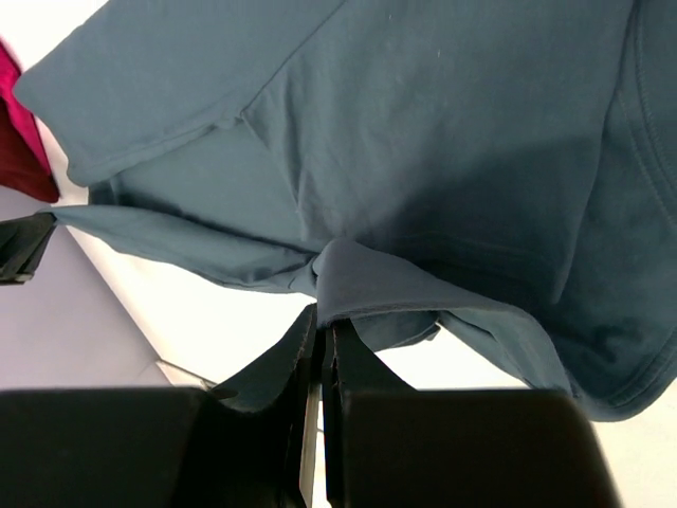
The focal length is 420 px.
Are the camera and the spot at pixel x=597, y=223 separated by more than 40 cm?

nope

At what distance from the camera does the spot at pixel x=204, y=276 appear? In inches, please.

17.6 in

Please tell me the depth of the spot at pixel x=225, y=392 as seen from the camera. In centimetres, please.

7.3 cm

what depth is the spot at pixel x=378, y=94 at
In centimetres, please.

21.8 cm

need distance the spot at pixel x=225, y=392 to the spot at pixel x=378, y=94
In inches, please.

7.3 in

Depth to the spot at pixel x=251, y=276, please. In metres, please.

0.394 m

